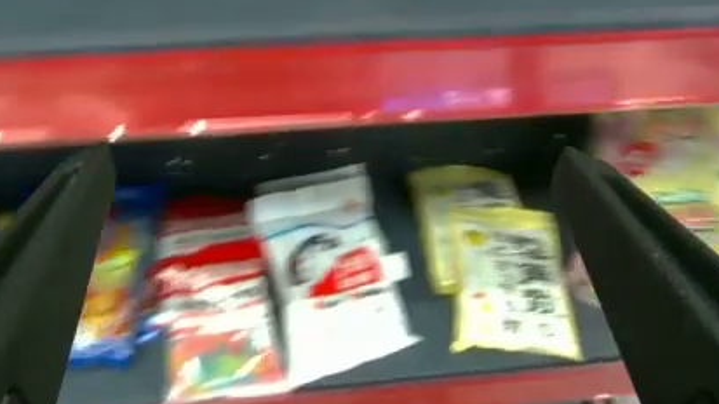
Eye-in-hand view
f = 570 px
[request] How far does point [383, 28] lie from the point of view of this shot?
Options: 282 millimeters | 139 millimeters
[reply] 282 millimeters
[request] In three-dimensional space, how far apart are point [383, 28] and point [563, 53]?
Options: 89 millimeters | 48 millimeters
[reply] 89 millimeters
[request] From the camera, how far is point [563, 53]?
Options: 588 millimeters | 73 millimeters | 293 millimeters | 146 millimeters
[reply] 293 millimeters
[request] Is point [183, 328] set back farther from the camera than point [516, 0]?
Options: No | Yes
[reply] Yes
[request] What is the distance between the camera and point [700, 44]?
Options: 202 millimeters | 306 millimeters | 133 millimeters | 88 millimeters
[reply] 306 millimeters
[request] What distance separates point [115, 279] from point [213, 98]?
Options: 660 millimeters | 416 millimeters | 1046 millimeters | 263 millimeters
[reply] 416 millimeters
